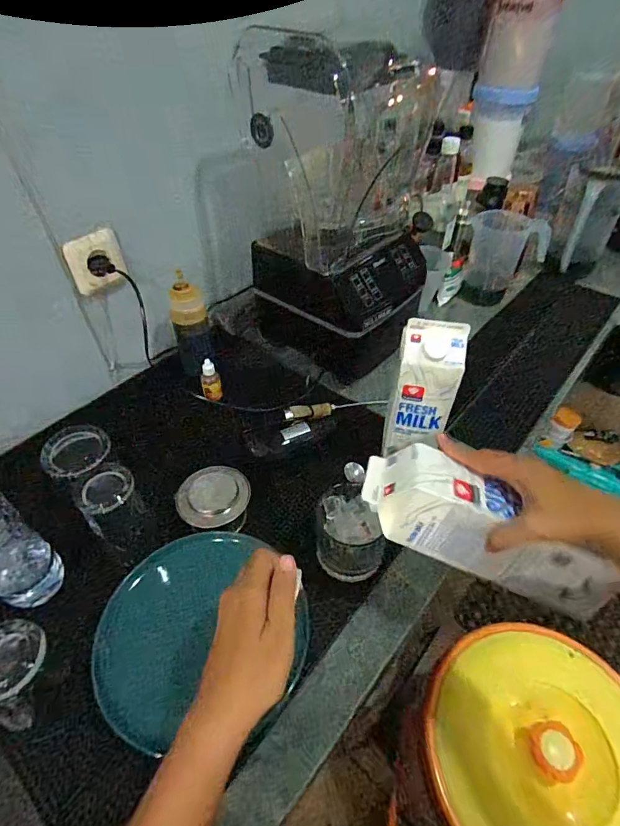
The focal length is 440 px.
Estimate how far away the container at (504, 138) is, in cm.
100.8
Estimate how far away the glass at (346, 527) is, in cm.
52.4
